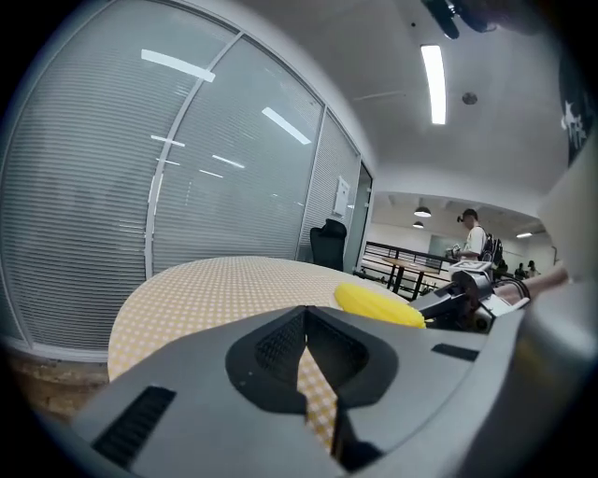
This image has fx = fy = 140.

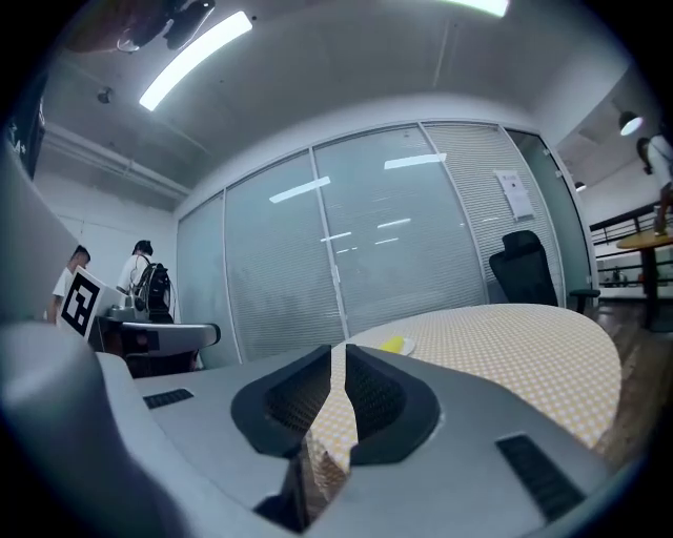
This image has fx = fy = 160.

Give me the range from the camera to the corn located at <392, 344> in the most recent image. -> 1.8 ft
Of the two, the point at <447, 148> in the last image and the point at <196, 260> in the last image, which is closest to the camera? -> the point at <447, 148> in the last image
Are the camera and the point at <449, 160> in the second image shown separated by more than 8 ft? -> no
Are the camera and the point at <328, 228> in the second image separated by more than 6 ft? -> no
